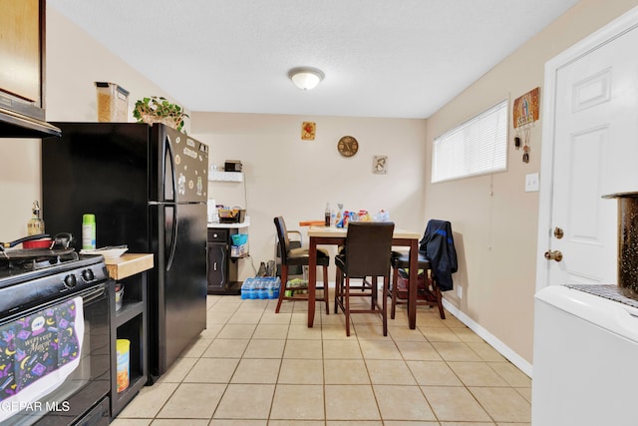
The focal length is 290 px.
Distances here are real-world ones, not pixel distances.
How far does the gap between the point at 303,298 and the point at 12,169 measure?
8.05ft

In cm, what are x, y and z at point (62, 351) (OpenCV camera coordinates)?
(-103, 56, 115)

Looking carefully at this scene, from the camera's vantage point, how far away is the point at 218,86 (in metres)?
3.12

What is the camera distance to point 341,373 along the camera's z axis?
2.03 m

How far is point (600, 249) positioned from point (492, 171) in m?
1.17

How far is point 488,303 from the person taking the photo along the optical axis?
2555 mm

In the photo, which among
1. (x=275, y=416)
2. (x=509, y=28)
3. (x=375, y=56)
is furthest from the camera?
(x=375, y=56)

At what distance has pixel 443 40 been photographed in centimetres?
215

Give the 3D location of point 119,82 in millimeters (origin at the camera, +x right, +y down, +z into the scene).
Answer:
(-1756, -1147, 2516)

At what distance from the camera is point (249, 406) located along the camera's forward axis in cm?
169

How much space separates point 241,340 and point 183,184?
1.42 metres

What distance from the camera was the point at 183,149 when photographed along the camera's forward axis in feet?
6.74

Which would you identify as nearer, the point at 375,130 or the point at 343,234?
the point at 343,234

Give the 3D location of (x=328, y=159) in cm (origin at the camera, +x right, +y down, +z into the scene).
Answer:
(14, -77, 410)

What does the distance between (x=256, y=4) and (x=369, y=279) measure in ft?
11.5

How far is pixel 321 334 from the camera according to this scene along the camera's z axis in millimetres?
2633

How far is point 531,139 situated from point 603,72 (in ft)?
1.94

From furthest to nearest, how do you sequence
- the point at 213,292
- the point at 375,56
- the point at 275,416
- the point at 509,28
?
the point at 213,292 → the point at 375,56 → the point at 509,28 → the point at 275,416

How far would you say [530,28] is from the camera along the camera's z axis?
2.00m

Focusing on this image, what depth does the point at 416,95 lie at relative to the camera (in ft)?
10.7

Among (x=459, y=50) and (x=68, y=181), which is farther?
(x=459, y=50)

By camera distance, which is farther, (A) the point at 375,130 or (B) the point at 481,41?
(A) the point at 375,130

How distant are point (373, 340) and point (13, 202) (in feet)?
8.83
